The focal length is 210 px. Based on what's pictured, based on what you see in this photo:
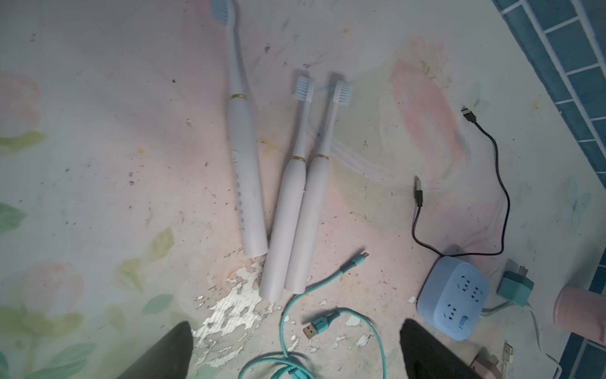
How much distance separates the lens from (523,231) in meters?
0.387

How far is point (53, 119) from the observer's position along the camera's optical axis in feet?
0.527

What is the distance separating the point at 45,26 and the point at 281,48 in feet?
0.580

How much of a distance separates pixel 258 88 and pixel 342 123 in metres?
0.098

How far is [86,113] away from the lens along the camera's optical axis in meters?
0.166

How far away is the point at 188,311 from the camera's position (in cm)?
20.8

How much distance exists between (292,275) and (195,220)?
0.109m

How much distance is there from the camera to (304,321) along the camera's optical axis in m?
0.253

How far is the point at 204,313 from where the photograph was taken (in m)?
0.213

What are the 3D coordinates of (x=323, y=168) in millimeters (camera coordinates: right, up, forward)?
(29, 34, 225)

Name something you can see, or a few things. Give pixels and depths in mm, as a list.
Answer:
- lone toothbrush (248, 183): 194 mm
- blue socket block (454, 296): 293 mm

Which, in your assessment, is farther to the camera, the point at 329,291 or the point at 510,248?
the point at 510,248

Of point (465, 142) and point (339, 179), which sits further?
point (465, 142)

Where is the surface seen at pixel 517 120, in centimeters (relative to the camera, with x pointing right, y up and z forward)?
(36.0, 12.7, 34.6)

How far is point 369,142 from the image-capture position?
0.256m

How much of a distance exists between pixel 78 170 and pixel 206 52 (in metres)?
0.138

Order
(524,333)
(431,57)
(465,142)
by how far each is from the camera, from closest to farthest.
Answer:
(431,57), (465,142), (524,333)

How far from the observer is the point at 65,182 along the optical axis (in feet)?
0.546
